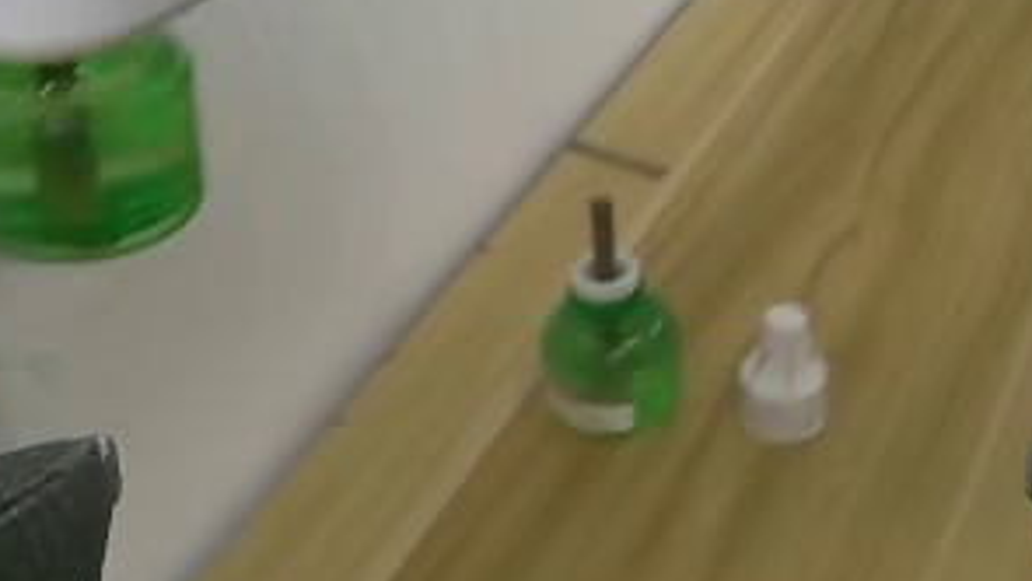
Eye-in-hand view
Given the green bottle and the small white cap, the farther one from the lens is the small white cap.
The true length of the small white cap, not its pixel size, is 0.043 m.
The width of the small white cap is 0.026 m.
